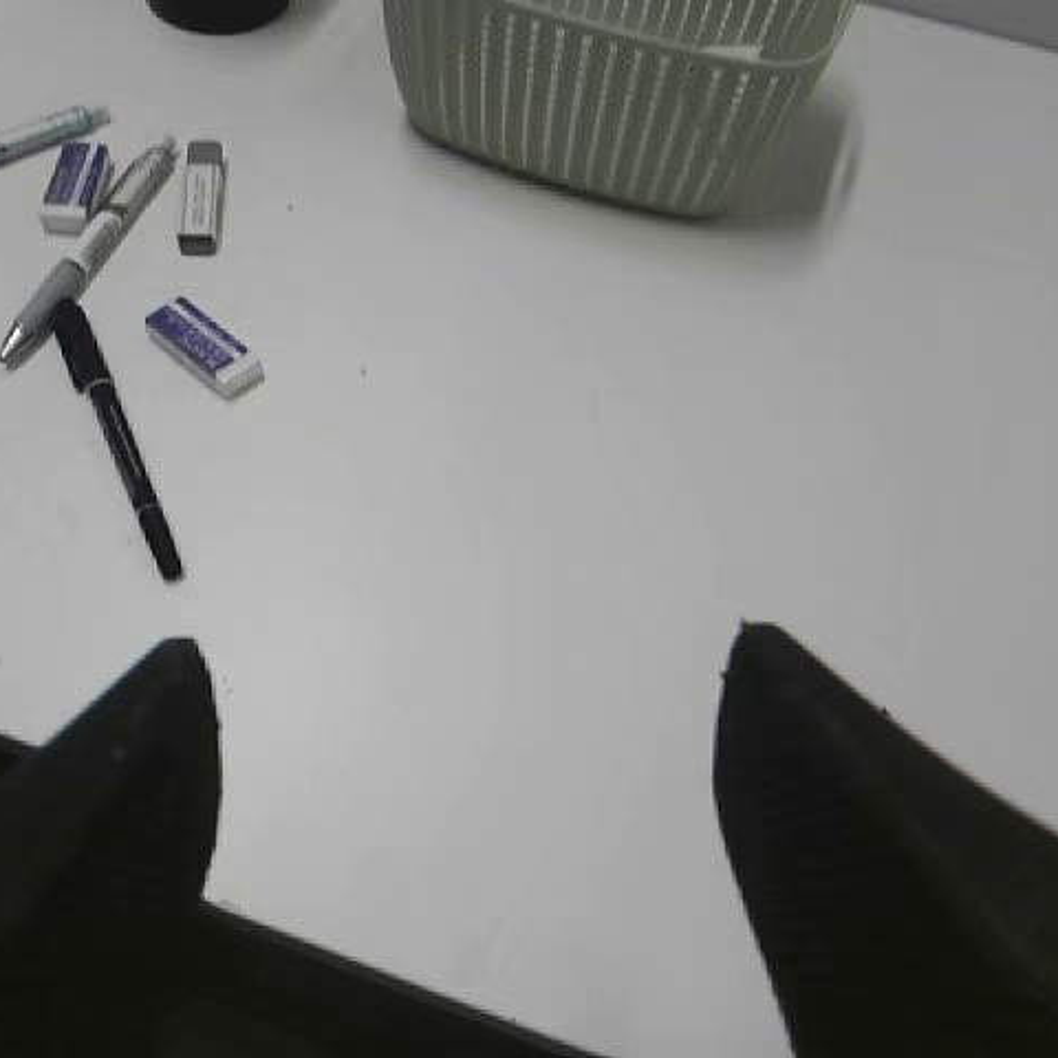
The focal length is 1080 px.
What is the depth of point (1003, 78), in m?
0.59
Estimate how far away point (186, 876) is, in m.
0.11
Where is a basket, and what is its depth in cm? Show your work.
Location: (649, 104)
Opposite edges: (406, 108), (796, 108)
Span in pixels = 796 - 406 = 390 px
True span ≈ 17.6 cm
Distance = focal length × true span / span in pixels = 1080 × 17.6 / 390 = 48.7 cm
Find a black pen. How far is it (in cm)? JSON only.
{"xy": [87, 364], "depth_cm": 41.6}
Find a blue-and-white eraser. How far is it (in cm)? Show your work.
Location: (203, 347)
Opposite edges: (160, 309), (251, 386)
Span in pixels = √((251 - 160)² + (386 - 309)²) = 119 px
True span ≈ 4.9 cm
Distance = focal length × true span / span in pixels = 1080 × 4.9 / 119 = 44.5 cm
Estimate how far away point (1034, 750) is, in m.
0.36
